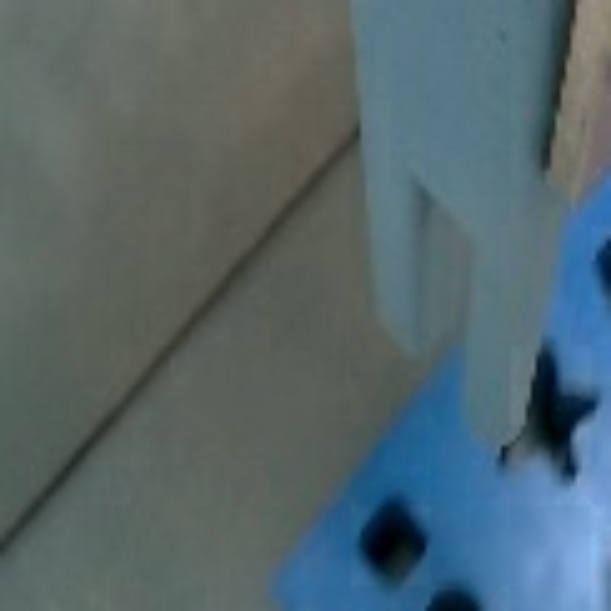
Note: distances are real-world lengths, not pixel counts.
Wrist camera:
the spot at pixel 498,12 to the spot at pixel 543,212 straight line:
1.7 inches
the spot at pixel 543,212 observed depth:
6.5 inches
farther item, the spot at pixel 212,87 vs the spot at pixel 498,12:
the spot at pixel 212,87
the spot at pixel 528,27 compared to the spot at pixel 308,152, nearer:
the spot at pixel 528,27
